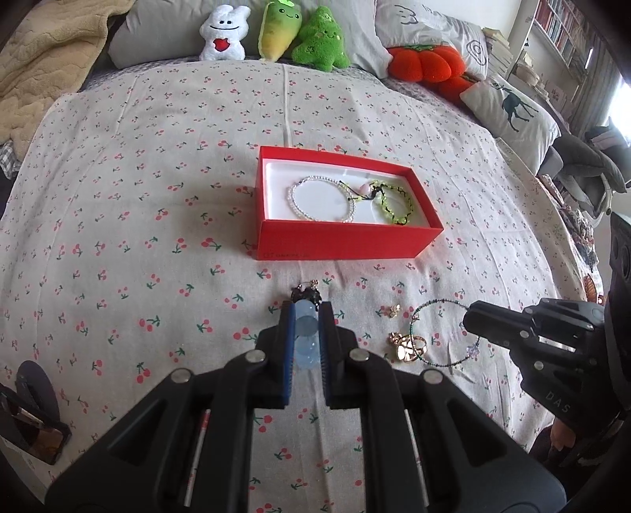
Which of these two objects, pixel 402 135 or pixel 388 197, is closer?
pixel 388 197

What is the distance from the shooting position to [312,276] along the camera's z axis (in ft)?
0.700

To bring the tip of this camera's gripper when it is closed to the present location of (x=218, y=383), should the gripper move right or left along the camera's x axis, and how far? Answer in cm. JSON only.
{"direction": "left", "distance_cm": 2.7}

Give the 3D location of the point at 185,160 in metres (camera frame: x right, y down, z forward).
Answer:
(-0.145, -0.107, 0.256)

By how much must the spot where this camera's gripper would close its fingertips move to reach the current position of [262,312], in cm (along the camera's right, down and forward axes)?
(-3.4, 1.6, 5.6)

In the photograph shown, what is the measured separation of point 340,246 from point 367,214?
46mm

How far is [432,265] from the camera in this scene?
9.87 inches

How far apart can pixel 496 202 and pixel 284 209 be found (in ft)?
1.457

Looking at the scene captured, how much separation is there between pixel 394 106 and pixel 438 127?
12.8cm

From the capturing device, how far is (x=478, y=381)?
0.174 metres

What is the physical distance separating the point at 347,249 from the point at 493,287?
0.225 metres

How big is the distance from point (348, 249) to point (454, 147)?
1.418 ft

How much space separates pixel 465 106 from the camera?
632 mm

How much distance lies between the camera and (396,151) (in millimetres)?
367

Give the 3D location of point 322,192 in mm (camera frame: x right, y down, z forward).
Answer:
(17, -53, 226)

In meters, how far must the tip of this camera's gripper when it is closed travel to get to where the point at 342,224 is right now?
0.079

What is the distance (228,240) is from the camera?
0.692 feet

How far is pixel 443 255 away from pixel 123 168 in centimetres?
41.7

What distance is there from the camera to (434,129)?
17.36 inches

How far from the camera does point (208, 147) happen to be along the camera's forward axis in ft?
0.882

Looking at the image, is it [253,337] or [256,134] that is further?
[256,134]

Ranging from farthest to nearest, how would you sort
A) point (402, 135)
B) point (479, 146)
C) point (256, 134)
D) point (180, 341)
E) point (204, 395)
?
point (479, 146)
point (402, 135)
point (256, 134)
point (180, 341)
point (204, 395)

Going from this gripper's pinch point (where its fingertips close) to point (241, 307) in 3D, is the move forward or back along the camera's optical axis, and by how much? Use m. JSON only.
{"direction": "forward", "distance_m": 0.053}

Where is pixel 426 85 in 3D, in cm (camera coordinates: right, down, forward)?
(45.0, -60.8, 66.7)

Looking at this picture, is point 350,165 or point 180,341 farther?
point 350,165

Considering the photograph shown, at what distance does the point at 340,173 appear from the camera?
244 millimetres

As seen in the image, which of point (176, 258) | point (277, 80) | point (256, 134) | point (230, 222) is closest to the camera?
point (176, 258)
